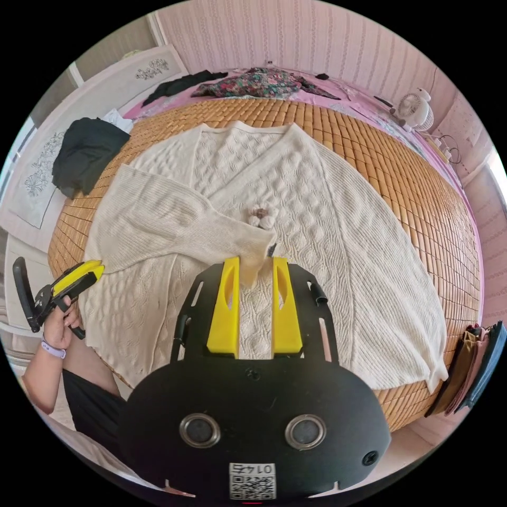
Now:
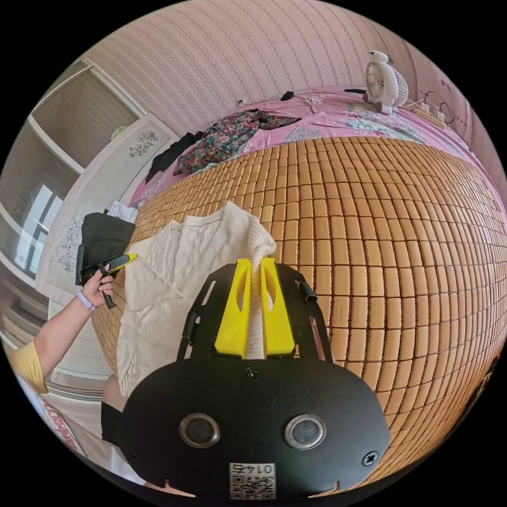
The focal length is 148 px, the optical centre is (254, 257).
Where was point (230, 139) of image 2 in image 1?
[278, 84]
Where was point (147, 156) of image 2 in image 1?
[152, 81]
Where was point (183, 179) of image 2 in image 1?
[210, 99]
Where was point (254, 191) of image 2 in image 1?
[312, 128]
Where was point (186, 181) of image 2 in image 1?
[215, 101]
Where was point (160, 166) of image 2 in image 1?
[168, 91]
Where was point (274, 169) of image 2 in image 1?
[327, 122]
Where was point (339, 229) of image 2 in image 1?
[381, 178]
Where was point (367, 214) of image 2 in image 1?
[394, 178]
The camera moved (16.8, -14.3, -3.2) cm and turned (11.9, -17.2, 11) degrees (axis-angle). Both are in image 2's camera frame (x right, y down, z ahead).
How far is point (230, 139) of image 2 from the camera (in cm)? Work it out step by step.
Match in image 1: (278, 84)
Lens distortion: too large to triangulate
Depth by eye ≈ 44.9 cm
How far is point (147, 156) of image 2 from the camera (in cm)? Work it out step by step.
Match in image 1: (152, 81)
Lens distortion: too large to triangulate
Depth by eye ≈ 100.8 cm
